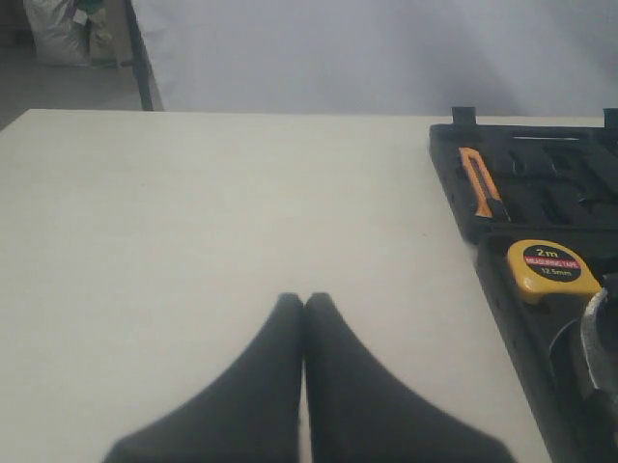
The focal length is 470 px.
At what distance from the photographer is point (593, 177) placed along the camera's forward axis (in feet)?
1.39

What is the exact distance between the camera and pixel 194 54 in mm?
763

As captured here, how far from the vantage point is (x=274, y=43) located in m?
0.74

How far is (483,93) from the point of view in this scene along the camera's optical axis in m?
0.72

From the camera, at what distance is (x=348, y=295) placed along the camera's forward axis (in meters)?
0.37

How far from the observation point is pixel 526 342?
30.1cm

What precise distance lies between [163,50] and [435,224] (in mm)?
556

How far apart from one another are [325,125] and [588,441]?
1.339ft

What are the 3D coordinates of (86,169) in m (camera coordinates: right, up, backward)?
(-0.240, 0.044, -0.520)

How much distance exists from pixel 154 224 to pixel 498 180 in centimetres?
31.7

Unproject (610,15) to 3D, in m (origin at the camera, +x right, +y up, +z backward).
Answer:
(0.410, 0.263, -0.647)

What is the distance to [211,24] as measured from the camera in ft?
2.43

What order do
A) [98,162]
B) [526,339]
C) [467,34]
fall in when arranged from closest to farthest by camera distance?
[526,339] → [98,162] → [467,34]

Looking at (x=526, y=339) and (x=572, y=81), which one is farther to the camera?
(x=572, y=81)

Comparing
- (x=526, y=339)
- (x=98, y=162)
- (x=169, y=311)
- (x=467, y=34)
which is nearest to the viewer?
(x=526, y=339)

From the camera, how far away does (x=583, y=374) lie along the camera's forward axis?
10.50 inches

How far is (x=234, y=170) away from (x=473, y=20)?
424 millimetres

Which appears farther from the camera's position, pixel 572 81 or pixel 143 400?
pixel 572 81

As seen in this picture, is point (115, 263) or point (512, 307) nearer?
point (512, 307)

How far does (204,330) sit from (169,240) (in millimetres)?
104

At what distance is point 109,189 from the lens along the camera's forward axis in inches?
19.25

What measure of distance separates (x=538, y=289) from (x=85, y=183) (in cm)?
43.2

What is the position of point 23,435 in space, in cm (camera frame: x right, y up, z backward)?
(-19.5, -15.5, -33.0)
